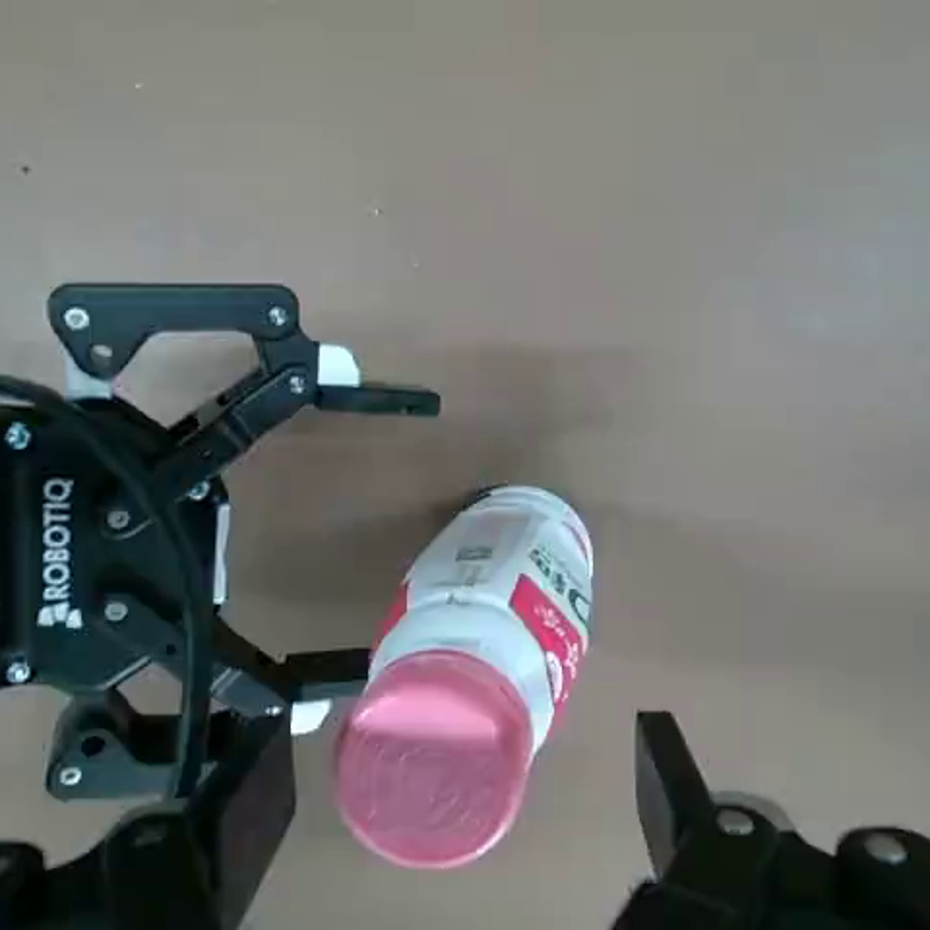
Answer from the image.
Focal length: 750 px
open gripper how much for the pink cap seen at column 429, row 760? 39 millimetres
